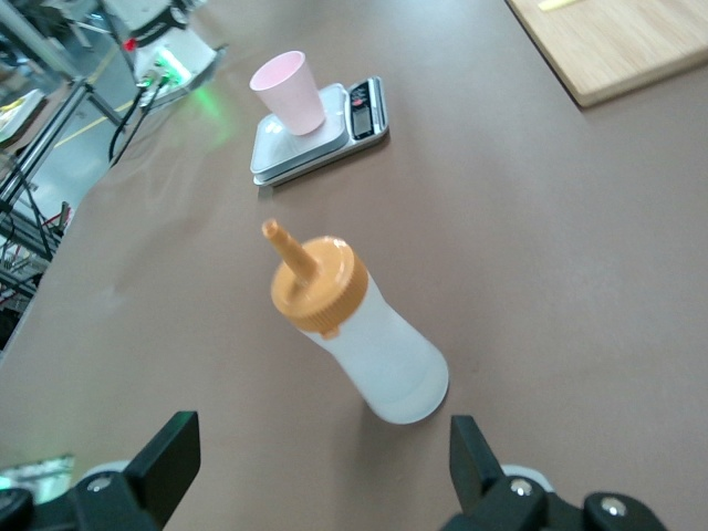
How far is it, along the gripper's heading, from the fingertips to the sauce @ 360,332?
7.6 cm in the pointing direction.
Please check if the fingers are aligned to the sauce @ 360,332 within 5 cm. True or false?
True.
